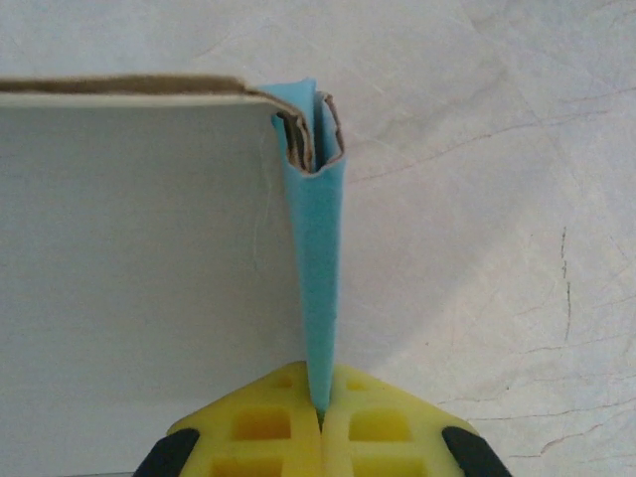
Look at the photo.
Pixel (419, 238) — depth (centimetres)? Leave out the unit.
15.1

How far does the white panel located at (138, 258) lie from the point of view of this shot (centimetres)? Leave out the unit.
14.4

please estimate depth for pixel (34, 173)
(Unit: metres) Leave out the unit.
0.137

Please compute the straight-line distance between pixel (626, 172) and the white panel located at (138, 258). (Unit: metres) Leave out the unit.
0.198

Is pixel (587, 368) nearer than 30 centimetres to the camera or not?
yes

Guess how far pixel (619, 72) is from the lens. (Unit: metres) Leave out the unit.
0.159

